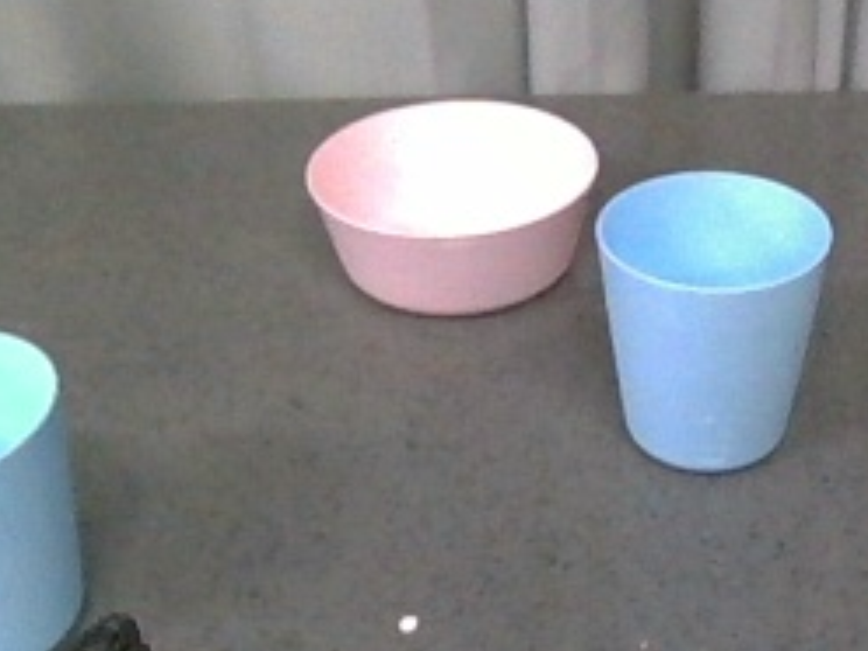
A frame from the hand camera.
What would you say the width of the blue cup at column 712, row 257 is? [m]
Probably around 0.065 metres.

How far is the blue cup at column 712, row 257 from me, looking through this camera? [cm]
49.2 centimetres from the camera.

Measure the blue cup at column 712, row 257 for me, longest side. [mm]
close to 104 millimetres

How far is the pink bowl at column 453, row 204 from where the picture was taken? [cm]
Looks like 62.4 centimetres.

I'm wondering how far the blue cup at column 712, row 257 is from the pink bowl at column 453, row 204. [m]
About 0.172 metres, straight-line.

